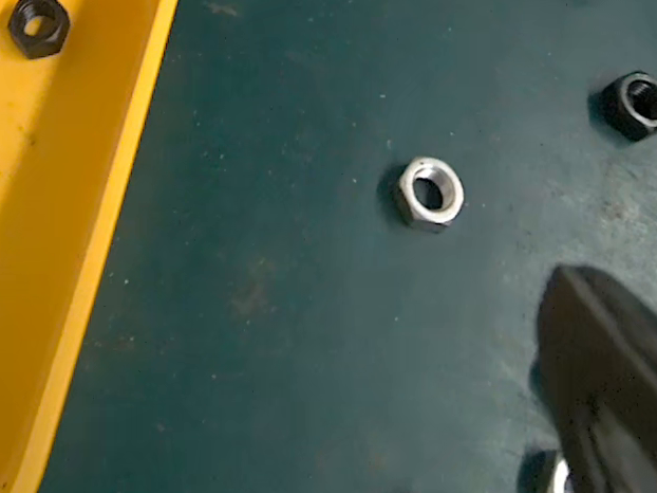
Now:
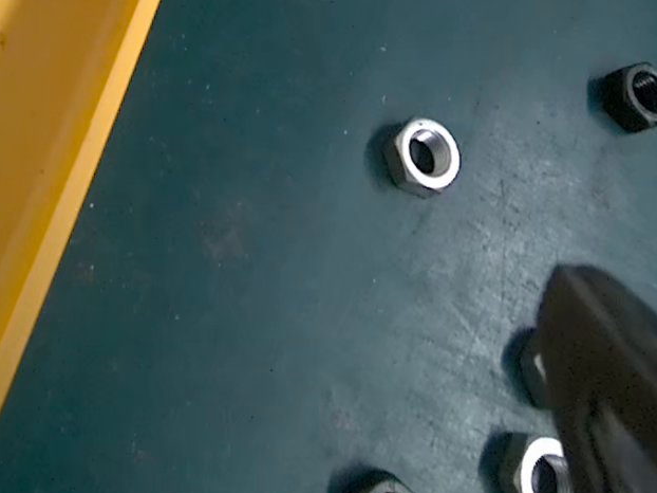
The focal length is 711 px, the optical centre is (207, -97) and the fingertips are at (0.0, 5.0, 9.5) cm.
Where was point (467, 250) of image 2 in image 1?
[483, 278]
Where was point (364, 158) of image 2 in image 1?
[375, 202]
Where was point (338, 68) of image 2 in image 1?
[342, 120]
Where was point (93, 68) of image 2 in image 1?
[109, 151]
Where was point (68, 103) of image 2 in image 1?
[93, 188]
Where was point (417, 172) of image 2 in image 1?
[424, 209]
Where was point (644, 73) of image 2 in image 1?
[638, 81]
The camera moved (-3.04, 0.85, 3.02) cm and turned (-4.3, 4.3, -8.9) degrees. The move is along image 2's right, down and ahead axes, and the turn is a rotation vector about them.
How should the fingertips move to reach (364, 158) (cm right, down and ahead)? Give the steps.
In image 1: (375, 202)
Lens distortion: small
Corrected for the turn = (375, 202) rotated by (4.3, -4.3, 8.9) degrees = (274, 155)
Shift in x = 274 - 364 = -90 px
Pixels from centre = 274 - 207 = 67 px
Depth = (focal length × move right - pixels from centre × move ahead) / shift = (711 × (-3.04) - 67 × 3.02) / (-90) = (-2161.44 - 202.34) / (-90) = -2363.78 / (-90) = 26.3 cm
Right of the camera ≈ 5.8 cm
Down from the camera ≈ 8.8 cm
Offset = (right, down, depth) - fingertips = (5.8, 8.8, 26.3) - (0.0, 5.0, 9.5) = (5.8, 3.8, 16.8) cm
Between the fingers? no
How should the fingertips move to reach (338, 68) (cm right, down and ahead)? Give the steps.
In image 1: (342, 120)
Lens distortion: small
Corrected for the turn = (342, 120) rotated by (4.3, -4.3, 8.9) degrees = (255, 75)
Shift in x = 255 - 338 = -83 px
Pixels from centre = 255 - 207 = 48 px
Depth = (focal length × move right - pixels from centre × move ahead) / shift = (711 × (-3.04) - 48 × 3.02) / (-83) = (-2161.44 - 144.96) / (-83) = -2306.4 / (-83) = 27.8 cm
Right of the camera ≈ 5.1 cm
Down from the camera ≈ 6.0 cm
Offset = (right, down, depth) - fingertips = (5.1, 6.0, 27.8) - (0.0, 5.0, 9.5) = (5.1, 1.0, 18.3) cm
Between the fingers? no
